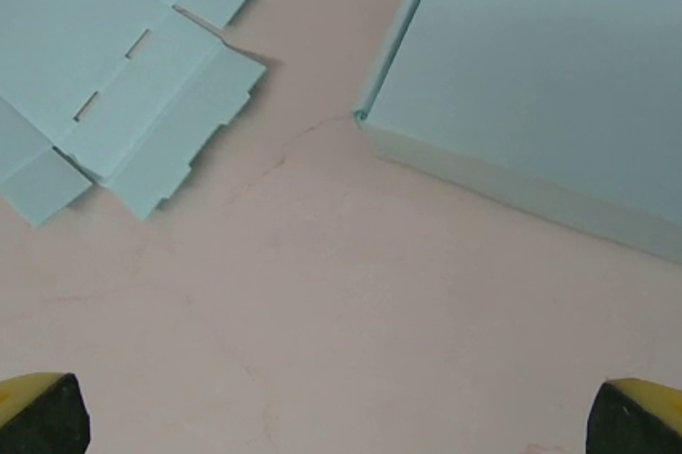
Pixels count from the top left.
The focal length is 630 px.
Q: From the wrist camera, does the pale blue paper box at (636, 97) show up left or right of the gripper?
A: Right, that's it.
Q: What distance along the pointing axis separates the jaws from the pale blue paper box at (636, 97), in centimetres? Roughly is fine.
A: 15cm more.
